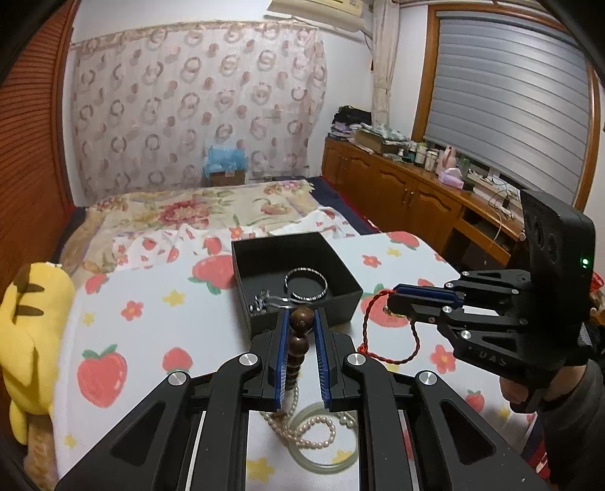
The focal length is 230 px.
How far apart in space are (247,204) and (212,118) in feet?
3.625

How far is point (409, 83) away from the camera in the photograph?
4.830ft

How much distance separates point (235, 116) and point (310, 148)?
0.816 m

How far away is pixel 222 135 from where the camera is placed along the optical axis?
173.6 centimetres

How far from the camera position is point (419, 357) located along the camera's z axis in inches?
9.71

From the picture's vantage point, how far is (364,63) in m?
1.699

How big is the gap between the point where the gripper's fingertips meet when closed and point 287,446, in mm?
139

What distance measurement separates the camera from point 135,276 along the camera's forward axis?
29.3cm

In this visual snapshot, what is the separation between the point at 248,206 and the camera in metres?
1.156

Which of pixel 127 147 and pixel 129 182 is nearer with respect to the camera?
pixel 127 147

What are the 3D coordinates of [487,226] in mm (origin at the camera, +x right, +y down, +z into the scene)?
(1082, -179, 1031)

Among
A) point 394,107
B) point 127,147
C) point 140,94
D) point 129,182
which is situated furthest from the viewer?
point 394,107

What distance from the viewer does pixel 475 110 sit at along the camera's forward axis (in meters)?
1.105

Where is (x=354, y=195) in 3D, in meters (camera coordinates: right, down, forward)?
(0.457, -0.535, 1.937)

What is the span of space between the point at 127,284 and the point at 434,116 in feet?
7.166

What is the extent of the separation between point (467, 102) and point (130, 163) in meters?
2.760

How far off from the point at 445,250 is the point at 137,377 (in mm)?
1512

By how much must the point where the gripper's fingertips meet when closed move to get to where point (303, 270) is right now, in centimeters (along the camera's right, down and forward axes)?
(0.2, -1.6, 20.5)

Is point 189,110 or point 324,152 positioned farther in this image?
point 324,152

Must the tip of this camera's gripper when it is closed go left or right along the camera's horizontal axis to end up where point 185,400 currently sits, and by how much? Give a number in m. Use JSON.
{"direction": "left", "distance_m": 0.037}

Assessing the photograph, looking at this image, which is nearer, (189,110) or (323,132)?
(189,110)

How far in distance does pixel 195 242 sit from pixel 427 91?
2062 millimetres

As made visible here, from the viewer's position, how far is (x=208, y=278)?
12.39 inches

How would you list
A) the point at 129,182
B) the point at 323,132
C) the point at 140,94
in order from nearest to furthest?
the point at 140,94 → the point at 129,182 → the point at 323,132

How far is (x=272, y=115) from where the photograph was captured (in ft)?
5.827

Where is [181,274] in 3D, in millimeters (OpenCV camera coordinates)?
(-181, 25, 314)

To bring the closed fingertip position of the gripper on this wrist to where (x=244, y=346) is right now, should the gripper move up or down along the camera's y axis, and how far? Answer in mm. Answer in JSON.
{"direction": "down", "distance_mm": 65}
